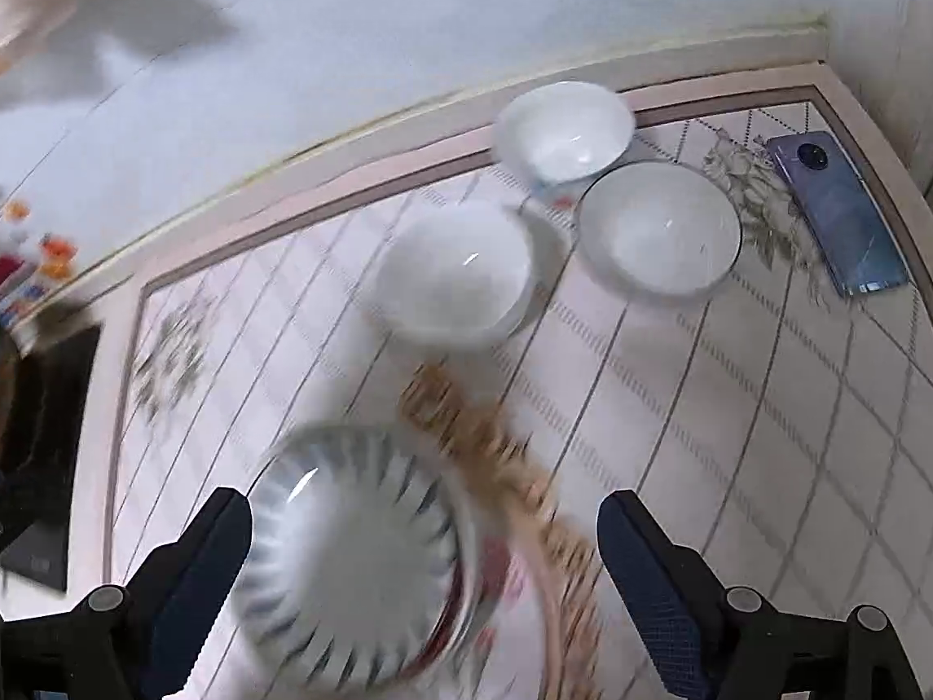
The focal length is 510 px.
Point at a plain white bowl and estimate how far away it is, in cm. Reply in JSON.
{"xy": [455, 278], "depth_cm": 39.1}
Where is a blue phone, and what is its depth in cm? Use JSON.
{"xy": [822, 167], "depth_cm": 29.5}
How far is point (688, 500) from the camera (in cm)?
27.8
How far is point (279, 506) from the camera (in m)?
0.363
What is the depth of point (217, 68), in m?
0.380
